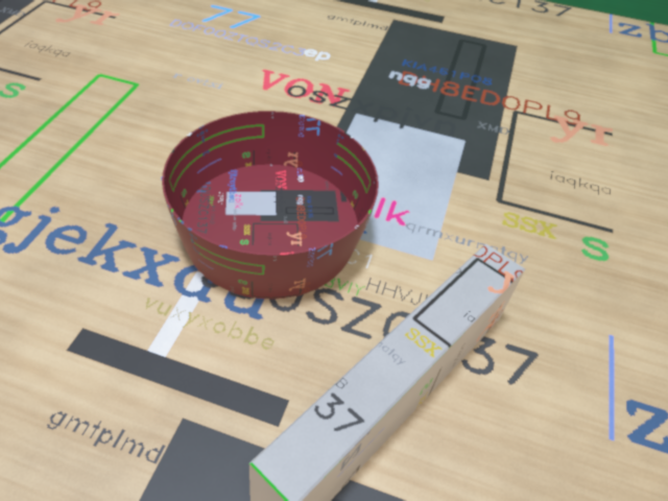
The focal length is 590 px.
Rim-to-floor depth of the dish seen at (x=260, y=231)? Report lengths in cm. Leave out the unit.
3.4
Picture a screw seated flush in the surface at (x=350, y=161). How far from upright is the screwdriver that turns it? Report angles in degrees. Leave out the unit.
81
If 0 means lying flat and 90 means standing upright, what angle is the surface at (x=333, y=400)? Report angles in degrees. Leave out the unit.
0
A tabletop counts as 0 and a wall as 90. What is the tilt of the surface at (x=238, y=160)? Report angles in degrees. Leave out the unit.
79
